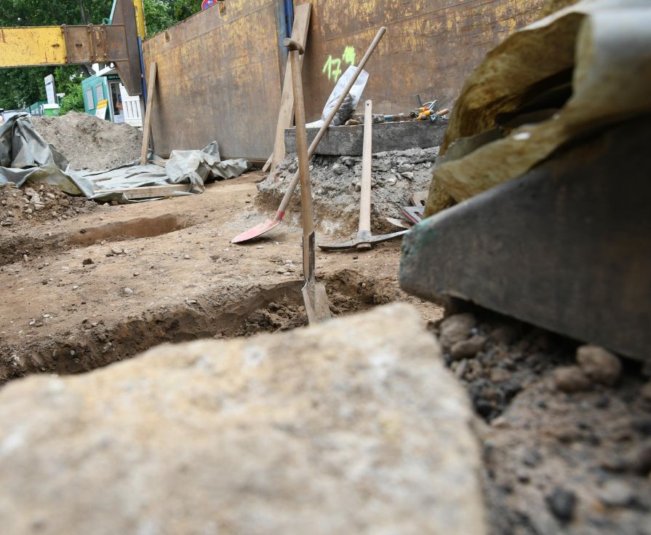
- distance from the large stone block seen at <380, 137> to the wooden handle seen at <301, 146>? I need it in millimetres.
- 901 millimetres
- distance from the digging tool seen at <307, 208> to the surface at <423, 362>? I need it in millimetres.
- 1667 millimetres
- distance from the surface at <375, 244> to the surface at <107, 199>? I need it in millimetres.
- 2579 millimetres
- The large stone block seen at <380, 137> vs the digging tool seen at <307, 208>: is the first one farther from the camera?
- yes
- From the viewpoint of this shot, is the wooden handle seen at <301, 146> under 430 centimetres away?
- yes
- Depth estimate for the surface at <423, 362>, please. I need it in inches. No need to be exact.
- 71 inches
